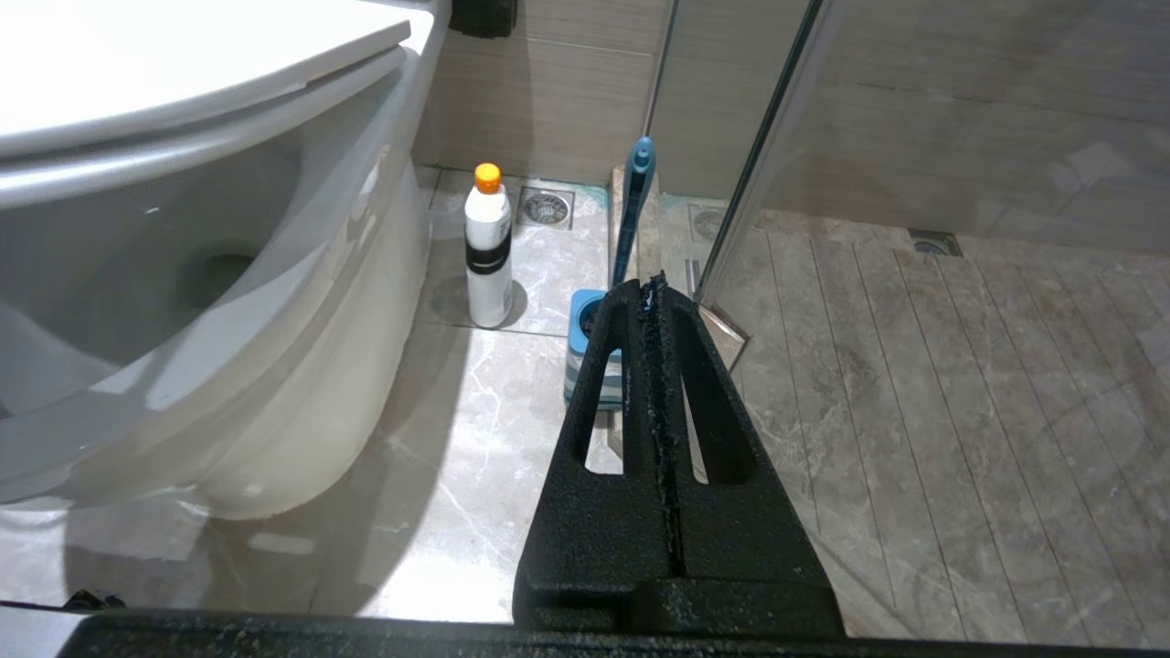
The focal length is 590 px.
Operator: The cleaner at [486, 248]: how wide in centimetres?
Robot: roughly 6.1 centimeters
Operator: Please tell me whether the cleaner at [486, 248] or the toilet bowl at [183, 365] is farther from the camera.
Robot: the cleaner
